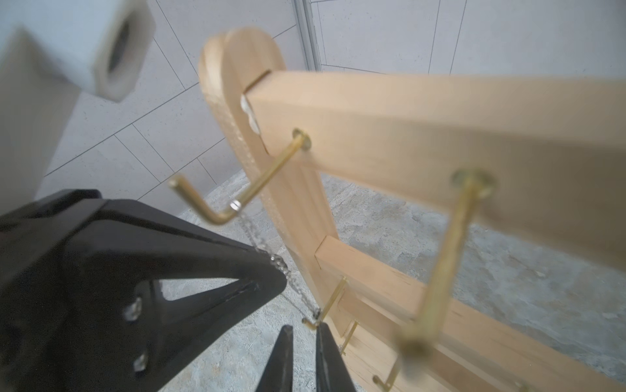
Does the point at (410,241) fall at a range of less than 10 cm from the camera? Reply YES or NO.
NO
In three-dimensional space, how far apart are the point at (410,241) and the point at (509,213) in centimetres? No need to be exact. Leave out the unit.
30
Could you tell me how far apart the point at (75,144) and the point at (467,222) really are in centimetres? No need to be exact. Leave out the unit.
58
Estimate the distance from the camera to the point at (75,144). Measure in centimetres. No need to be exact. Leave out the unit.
40
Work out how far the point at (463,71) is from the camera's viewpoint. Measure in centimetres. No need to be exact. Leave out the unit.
36
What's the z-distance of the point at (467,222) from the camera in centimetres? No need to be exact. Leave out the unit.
4
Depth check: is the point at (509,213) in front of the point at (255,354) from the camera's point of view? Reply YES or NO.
YES
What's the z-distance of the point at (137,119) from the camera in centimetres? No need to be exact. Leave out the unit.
44
